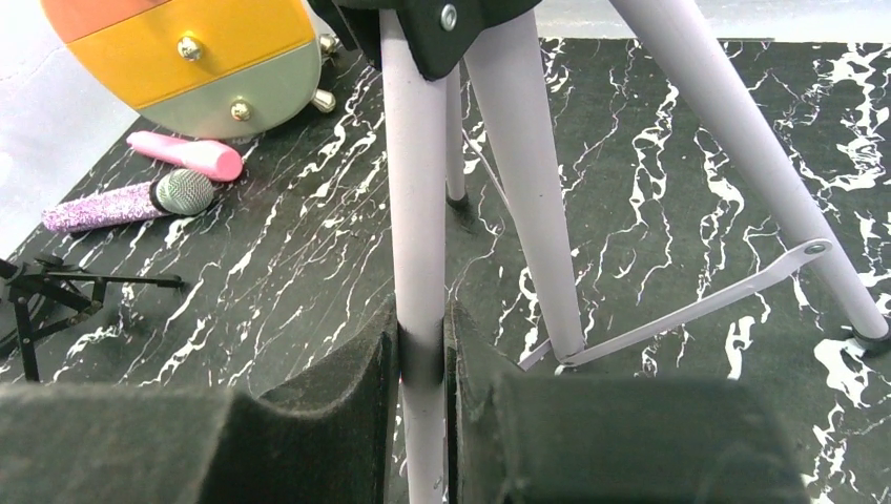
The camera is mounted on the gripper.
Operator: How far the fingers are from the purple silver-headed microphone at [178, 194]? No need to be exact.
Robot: 44 cm, roughly.
